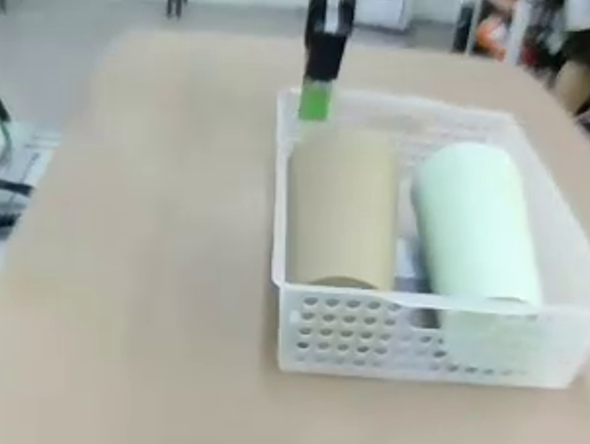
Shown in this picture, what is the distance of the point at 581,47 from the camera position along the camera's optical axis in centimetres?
212.1

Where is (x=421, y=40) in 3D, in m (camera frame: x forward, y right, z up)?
(3.670, 0.672, 0.971)

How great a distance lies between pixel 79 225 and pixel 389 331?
26.4cm

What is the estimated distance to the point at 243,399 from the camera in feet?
1.308

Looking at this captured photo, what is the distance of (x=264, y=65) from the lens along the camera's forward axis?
860mm

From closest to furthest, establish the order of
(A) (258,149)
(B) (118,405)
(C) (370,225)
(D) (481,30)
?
(B) (118,405) → (C) (370,225) → (A) (258,149) → (D) (481,30)

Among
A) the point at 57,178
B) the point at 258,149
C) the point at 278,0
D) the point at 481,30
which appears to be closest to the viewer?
the point at 57,178

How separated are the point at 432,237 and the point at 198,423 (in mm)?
201

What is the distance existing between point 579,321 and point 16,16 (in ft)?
12.000

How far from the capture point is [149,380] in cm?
40.4

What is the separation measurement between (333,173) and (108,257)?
17.2 cm

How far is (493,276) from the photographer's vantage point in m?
0.416

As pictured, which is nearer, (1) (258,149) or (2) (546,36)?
(1) (258,149)

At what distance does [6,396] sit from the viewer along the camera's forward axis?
378 mm

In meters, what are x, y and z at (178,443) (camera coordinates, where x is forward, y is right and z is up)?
(0.366, -0.062, -0.118)

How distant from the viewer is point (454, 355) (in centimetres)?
41.2

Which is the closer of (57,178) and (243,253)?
(243,253)

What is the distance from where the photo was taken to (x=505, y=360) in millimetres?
414

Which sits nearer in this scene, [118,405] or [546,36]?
[118,405]

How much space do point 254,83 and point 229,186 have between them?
241mm

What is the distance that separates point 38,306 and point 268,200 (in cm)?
21.9

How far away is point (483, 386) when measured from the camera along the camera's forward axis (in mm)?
430

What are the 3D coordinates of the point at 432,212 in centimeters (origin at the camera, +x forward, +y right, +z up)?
(48.4, 9.5, 0.7)
